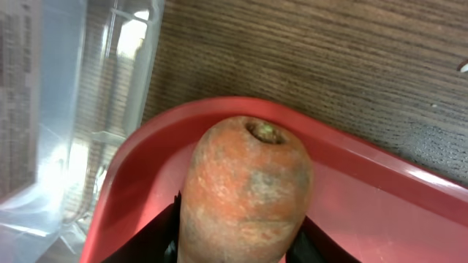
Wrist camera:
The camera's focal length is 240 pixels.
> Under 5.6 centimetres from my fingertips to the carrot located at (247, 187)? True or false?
True
